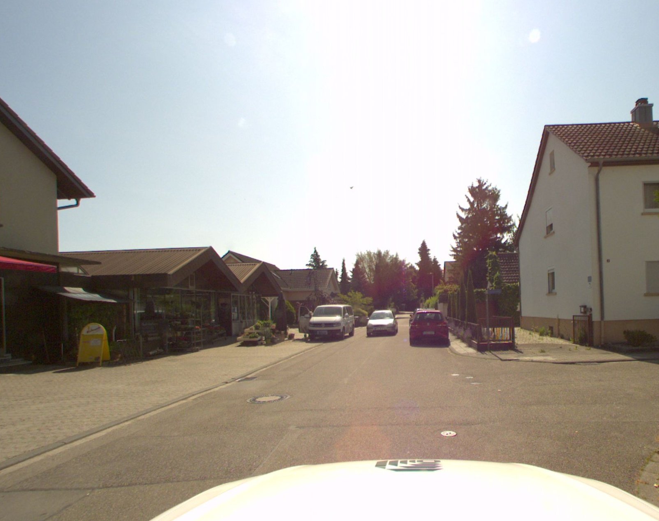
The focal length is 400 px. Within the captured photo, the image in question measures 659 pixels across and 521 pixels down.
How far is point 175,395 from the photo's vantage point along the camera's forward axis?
8.59 m

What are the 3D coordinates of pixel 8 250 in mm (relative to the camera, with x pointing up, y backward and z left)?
(171, -14046, 9324)

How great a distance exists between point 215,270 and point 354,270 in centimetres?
3982

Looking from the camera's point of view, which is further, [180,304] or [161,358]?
[180,304]

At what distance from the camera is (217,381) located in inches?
403

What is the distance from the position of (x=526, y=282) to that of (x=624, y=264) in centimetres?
834

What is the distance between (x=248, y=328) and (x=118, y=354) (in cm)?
1112

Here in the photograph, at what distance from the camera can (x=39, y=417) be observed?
24.3 feet

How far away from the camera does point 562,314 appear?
15367mm

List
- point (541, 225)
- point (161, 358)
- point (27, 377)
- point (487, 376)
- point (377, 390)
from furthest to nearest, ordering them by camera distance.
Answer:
point (541, 225) → point (161, 358) → point (27, 377) → point (487, 376) → point (377, 390)

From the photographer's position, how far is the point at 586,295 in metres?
13.1

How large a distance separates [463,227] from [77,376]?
48.3 m

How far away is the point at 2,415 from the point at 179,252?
42.6 feet

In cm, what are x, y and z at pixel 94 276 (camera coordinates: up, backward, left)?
(-75, -1781, 900)

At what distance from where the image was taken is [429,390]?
23.1ft

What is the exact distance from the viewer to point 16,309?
1497 centimetres

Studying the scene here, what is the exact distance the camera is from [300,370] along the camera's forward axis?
36.9 feet

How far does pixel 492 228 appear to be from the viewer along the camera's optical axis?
51.7 meters

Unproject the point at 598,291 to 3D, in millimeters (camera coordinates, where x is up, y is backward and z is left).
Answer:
(-1009, -12525, -9430)

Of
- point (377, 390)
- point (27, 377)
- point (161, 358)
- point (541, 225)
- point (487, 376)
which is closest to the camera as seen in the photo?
point (377, 390)

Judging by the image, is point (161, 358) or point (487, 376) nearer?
point (487, 376)

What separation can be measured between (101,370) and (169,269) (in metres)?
5.70

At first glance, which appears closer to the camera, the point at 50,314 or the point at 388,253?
the point at 50,314
